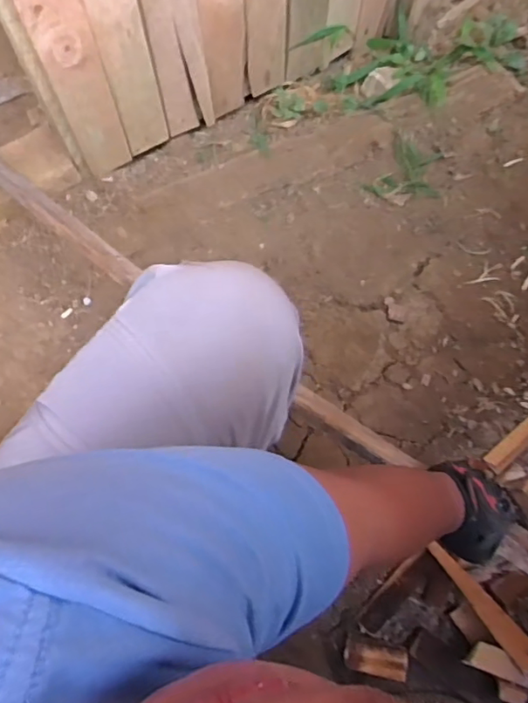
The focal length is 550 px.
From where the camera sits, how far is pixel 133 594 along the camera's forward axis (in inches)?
5.91

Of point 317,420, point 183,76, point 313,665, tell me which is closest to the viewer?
point 317,420

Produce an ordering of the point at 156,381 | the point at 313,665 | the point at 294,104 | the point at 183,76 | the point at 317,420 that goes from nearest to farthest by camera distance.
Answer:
the point at 156,381
the point at 317,420
the point at 313,665
the point at 183,76
the point at 294,104

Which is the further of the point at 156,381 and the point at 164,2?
the point at 164,2

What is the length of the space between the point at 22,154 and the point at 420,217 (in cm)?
78.1

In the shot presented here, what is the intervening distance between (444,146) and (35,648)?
1.19m

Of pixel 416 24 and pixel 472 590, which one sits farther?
pixel 416 24

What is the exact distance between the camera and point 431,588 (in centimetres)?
83.4

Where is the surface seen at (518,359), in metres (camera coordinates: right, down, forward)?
(0.439, 0.014, 0.960)

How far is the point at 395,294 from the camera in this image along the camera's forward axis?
1013mm

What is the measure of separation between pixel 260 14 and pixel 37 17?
409 millimetres

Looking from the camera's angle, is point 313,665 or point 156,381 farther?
point 313,665

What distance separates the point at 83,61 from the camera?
33.55 inches

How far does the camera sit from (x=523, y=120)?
116.4 cm

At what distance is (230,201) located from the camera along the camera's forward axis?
107.2 centimetres

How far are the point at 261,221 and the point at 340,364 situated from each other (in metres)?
0.32

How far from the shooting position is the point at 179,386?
403 mm

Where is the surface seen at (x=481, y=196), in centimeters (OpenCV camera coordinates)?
(42.4, -30.3, 107.8)

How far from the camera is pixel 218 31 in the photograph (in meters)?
0.96

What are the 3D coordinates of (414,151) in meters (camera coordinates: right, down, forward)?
(0.298, -0.395, 1.086)

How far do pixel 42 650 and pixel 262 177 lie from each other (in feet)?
3.46

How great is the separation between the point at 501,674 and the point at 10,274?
1.02 metres

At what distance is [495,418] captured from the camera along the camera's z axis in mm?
924
